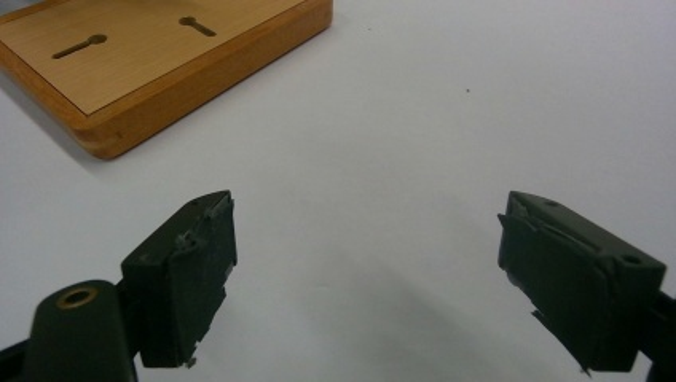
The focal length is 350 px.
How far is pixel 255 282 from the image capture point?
0.431ft

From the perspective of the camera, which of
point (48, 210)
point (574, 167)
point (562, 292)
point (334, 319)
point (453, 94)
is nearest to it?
point (562, 292)

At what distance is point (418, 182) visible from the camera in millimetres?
162

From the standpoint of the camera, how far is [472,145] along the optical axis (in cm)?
17.7

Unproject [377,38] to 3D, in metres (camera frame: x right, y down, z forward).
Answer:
(0.027, -0.102, 0.232)

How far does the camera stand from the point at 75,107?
152 mm

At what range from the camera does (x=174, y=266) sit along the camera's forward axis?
6.4cm

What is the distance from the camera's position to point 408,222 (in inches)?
5.88

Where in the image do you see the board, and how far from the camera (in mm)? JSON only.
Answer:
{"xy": [161, 54], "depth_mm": 177}

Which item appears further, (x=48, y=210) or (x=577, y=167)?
(x=577, y=167)

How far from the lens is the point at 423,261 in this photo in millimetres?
139

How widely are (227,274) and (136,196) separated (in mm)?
92

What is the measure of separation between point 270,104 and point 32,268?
0.411 feet

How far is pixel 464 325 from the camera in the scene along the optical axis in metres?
0.12

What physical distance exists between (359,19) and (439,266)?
0.616 ft

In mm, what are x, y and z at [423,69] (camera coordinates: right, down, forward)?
(53, -75, 214)

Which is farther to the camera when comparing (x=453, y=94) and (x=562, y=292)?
(x=453, y=94)

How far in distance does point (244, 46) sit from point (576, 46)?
0.22 metres
